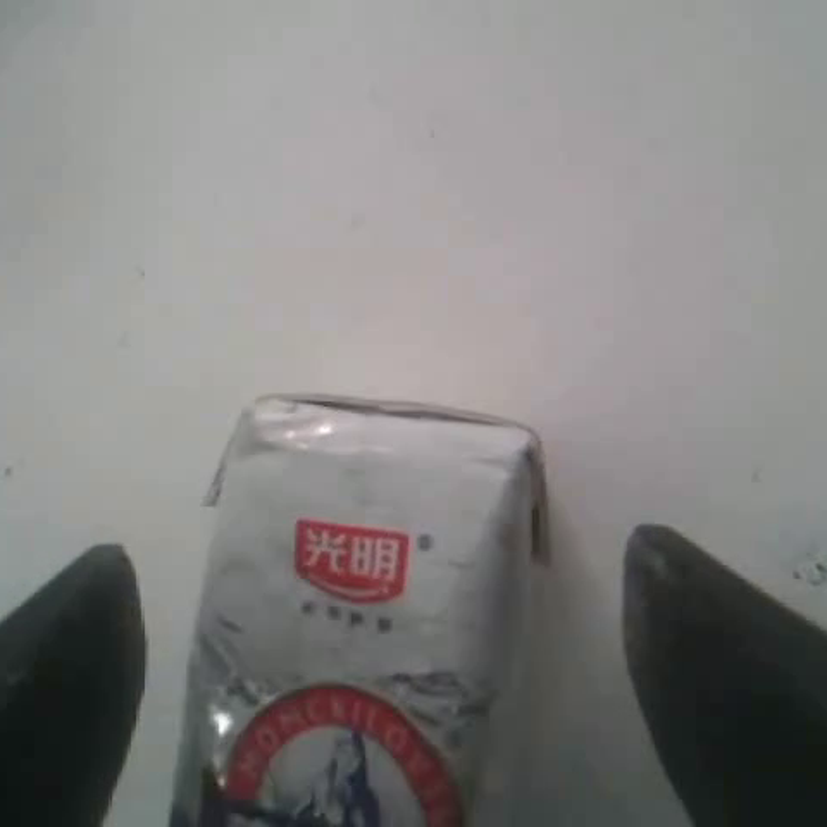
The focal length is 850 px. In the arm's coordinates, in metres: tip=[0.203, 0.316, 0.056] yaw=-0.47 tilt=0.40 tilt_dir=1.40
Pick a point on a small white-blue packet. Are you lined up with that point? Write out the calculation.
Small white-blue packet: at (374, 603)
Spot straight below the gripper: (374, 616)
Error right in the picture ≈ 0.000 m
Error up in the picture ≈ 0.002 m
Picture right, in the arm's axes = (cos(yaw), sin(yaw)) = (cos(-0.47), sin(-0.47)) = (0.892, -0.453)
Picture up, in the arm's axes = (-sin(yaw), cos(yaw)) = (0.453, 0.892)
Move = error right × picture right + error up × picture up = 0.000 × (0.892, -0.453) + 0.002 × (0.453, 0.892) = (0.001, 0.002) m
New position = tip + move = (0.203, 0.316) + (0.001, 0.002) = (0.204, 0.318) m
Distance to move = √(0.001² + 0.002²) = 0.002 m
Lined up (within 0.02 m)? 0.002 < 0.02, so yes
